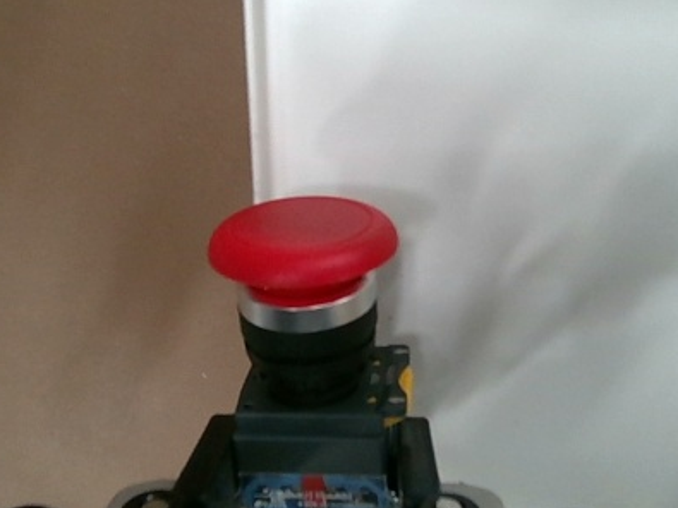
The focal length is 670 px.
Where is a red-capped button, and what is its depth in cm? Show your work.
Location: (302, 251)
Endpoints: (208, 251), (395, 251)
Apparent size = 395 - 208 = 187 px
True size ≈ 4.1 cm
Depth = focal length · true size / apparent size = 670 · 4.1 / 187 = 14.7 cm
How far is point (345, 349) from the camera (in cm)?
14.5
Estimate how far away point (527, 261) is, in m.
0.174
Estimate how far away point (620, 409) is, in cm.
18.3
